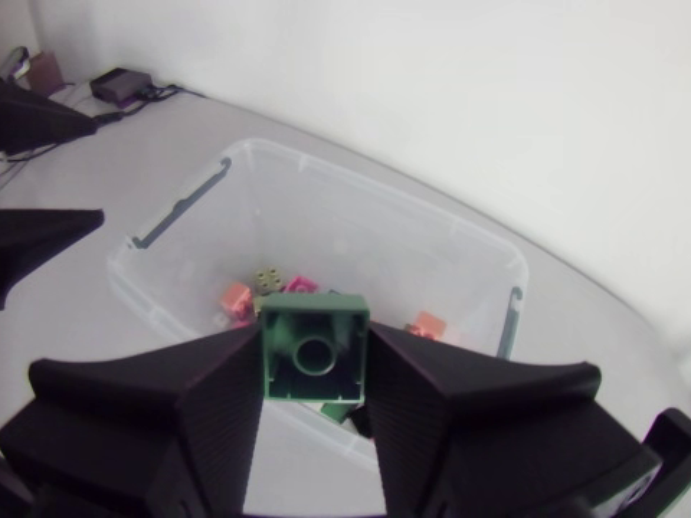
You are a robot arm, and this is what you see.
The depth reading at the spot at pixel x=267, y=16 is 458 mm.
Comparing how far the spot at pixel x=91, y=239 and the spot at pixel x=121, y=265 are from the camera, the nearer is the spot at pixel x=121, y=265.
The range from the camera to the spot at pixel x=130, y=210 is 452 mm.
